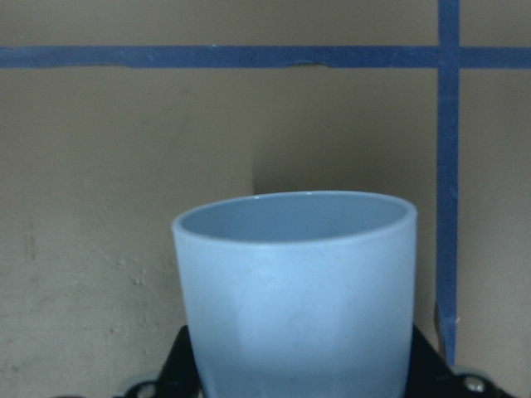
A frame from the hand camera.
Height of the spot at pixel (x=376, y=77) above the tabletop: 0.000 metres
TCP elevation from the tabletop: 0.022 metres
